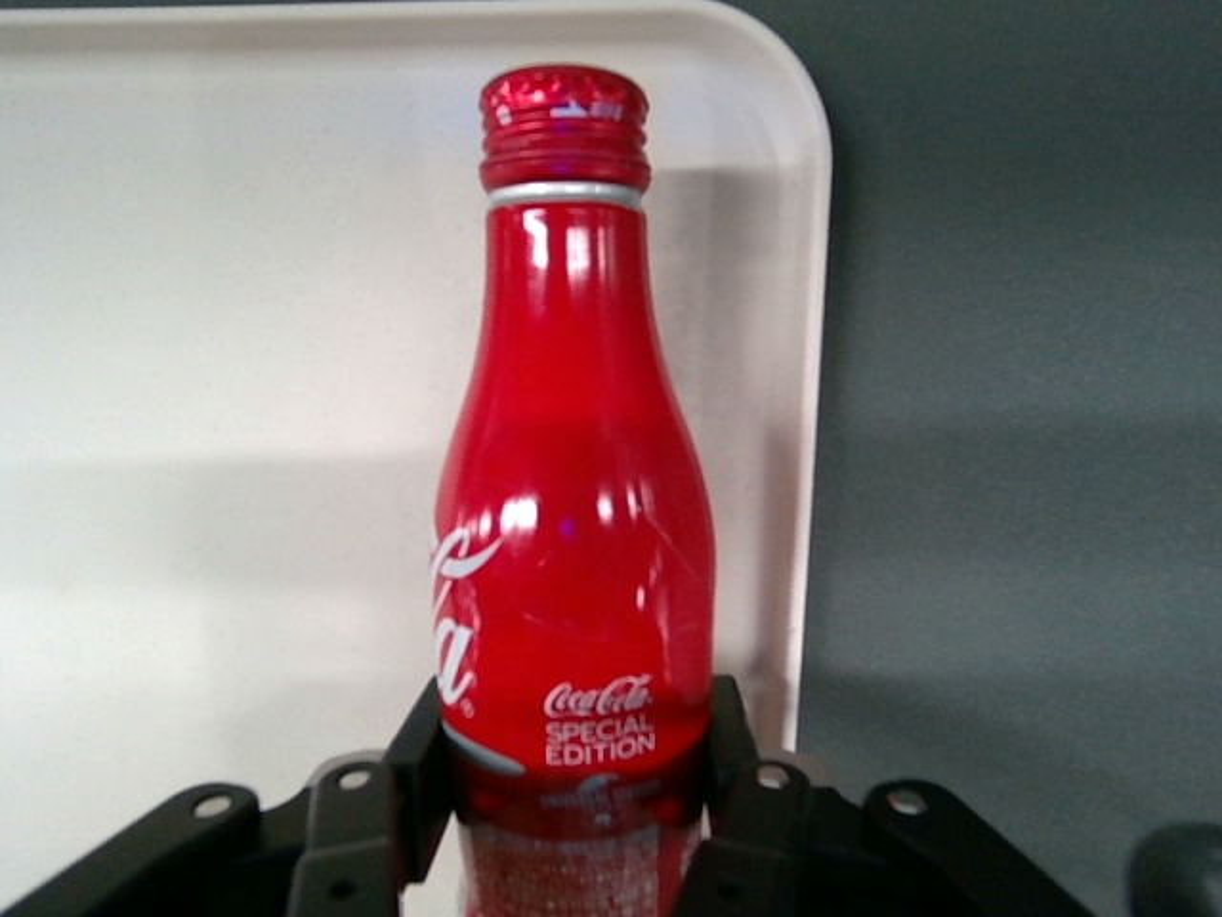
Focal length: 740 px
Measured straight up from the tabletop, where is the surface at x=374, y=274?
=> It's 0.0 cm up.
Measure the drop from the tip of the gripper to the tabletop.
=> The drop is 2.8 cm.
